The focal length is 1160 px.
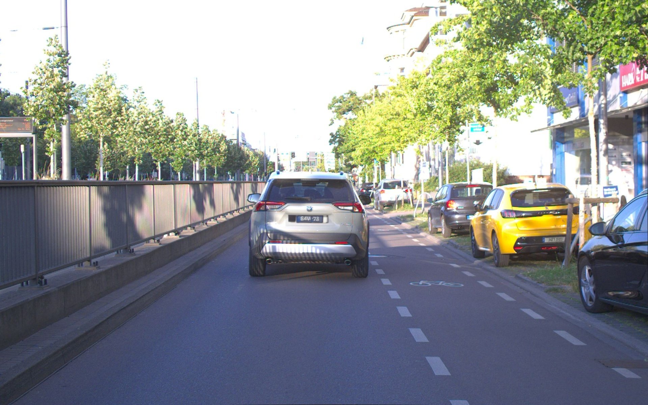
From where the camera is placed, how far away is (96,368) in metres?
9.30

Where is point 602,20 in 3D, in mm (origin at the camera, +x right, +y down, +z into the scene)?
(4041, -2541, 16636)

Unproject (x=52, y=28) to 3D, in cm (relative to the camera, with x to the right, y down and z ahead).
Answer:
(-1051, -658, 4506)

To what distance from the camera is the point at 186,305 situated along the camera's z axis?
13.9 metres

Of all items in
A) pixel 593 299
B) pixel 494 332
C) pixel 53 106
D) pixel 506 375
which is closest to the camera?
pixel 506 375

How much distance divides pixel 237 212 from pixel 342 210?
1566 cm

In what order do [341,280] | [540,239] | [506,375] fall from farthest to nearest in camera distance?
[540,239]
[341,280]
[506,375]

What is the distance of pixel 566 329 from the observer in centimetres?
1226

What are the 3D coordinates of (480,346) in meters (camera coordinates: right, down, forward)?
(1.52, 1.40, 11.06)

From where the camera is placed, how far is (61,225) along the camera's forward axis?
11497mm

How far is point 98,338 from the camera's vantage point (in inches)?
407

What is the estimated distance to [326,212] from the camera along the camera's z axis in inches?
658

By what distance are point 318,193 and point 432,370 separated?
750 cm

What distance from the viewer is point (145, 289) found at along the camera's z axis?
14.3 meters

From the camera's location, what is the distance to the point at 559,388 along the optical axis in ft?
28.8

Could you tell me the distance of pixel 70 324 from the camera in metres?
10.7

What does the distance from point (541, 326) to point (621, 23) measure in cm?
581

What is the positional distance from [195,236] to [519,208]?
19.1 feet

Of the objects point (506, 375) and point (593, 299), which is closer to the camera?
point (506, 375)

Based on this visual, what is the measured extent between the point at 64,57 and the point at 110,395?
34.5m

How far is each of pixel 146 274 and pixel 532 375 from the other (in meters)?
7.30

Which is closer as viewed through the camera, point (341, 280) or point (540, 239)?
point (341, 280)

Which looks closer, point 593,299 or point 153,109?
point 593,299
